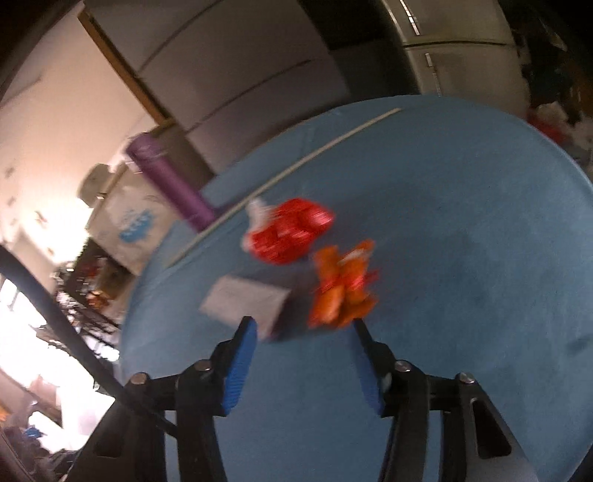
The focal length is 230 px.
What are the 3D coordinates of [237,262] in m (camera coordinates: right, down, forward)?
(-0.082, 0.003, 0.297)

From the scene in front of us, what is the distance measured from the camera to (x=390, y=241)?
0.678 feet

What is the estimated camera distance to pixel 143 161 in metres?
0.297

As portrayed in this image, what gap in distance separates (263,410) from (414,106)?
578mm

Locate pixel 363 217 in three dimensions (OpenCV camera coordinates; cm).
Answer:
(7.0, -4.8, 24.3)

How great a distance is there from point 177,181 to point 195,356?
11.86 inches

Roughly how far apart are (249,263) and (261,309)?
0.090 metres

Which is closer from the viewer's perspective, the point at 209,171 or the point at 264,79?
the point at 264,79

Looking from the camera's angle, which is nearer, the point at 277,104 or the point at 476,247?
the point at 476,247

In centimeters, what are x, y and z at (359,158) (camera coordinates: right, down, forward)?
(9.3, -15.7, 32.0)

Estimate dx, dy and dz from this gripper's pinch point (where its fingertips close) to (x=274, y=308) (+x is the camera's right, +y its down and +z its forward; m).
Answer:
(-0.023, 0.007, 0.073)

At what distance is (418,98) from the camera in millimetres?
391

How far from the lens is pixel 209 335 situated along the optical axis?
0.795 feet

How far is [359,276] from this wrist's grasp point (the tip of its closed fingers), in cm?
7.4

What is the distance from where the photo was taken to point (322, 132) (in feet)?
1.490

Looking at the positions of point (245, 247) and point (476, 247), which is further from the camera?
point (245, 247)

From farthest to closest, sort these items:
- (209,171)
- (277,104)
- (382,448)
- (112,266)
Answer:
(112,266) → (209,171) → (277,104) → (382,448)

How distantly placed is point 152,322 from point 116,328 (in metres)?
2.449

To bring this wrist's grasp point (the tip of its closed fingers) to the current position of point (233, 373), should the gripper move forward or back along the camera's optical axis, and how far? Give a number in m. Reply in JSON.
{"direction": "back", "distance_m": 0.052}

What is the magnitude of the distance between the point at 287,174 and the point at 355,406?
0.369 metres

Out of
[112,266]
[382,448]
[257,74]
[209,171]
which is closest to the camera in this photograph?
[382,448]

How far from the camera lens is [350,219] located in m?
0.248

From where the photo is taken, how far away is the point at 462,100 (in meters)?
0.311

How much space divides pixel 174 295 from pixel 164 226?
0.998m

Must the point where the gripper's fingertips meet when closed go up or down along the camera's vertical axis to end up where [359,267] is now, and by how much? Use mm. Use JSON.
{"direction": "up", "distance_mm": 31}

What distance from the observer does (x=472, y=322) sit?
128mm

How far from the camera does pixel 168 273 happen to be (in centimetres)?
38.7
